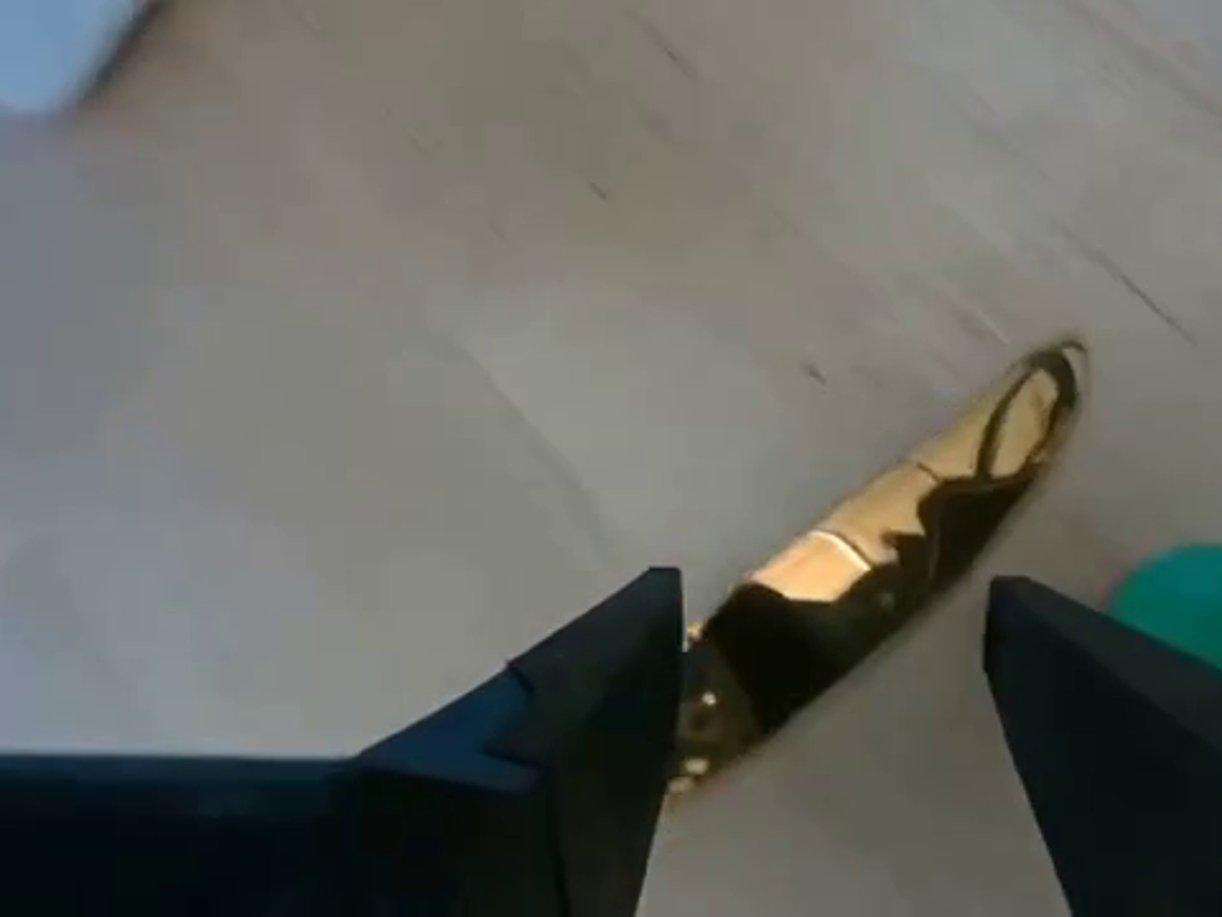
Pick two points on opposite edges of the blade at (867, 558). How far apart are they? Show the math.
Actual size ≈ 1.8 cm
Edges: (831, 514), (914, 617)
Apparent size = √((914 − 831)² + (617 − 514)²) = 132 px
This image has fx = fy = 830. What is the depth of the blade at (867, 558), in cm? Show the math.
Depth = focal length × actual size ÷ apparent size = 830 × 1.8 ÷ 132 = 11.3 cm
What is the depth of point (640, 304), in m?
0.13
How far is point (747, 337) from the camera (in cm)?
12.2
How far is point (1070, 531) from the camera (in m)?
0.11
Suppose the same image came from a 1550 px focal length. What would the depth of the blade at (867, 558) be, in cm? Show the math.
Depth = focal length × actual size ÷ apparent size = 1550 × 1.8 ÷ 132 = 21.1 cm
